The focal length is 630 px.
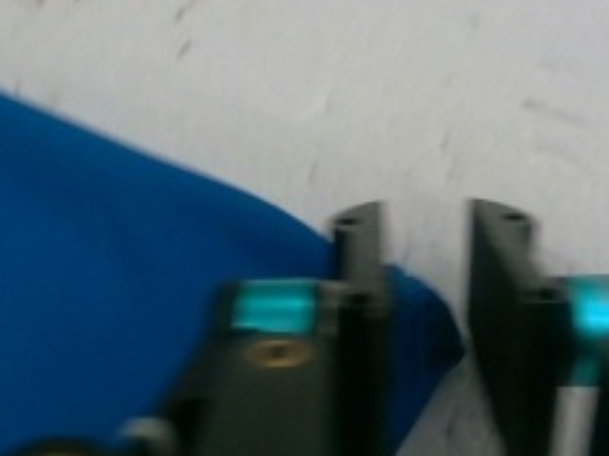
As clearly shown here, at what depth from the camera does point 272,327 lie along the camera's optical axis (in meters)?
0.077

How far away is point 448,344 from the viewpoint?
9.7cm

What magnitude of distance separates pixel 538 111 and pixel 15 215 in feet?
0.367

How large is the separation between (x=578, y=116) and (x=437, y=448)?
0.237 ft

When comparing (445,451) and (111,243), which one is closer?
(445,451)

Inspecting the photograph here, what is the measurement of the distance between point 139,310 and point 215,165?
0.038 metres

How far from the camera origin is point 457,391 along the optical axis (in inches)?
3.75

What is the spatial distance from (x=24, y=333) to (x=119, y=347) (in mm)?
21

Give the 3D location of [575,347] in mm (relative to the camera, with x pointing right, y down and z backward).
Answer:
(32, 14, -71)

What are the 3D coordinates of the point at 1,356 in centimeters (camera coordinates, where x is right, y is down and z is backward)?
(-5.6, 2.4, -12.1)

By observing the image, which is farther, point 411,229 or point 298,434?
point 411,229

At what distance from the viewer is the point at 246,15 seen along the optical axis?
0.161 m

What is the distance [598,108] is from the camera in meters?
0.124

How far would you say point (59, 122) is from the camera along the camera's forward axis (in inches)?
5.93

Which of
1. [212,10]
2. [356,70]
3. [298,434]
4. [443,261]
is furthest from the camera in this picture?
[212,10]

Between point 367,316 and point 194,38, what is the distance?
10.9 cm

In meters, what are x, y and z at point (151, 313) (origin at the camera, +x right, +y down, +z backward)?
(-0.028, 0.016, -0.119)

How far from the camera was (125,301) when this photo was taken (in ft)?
0.398

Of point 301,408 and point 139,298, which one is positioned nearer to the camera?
point 301,408

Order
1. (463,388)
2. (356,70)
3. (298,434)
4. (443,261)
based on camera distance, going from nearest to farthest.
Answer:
1. (298,434)
2. (463,388)
3. (443,261)
4. (356,70)

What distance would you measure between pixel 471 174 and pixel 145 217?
0.065 metres

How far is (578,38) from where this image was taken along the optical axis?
134 millimetres

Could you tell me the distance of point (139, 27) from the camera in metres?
0.168
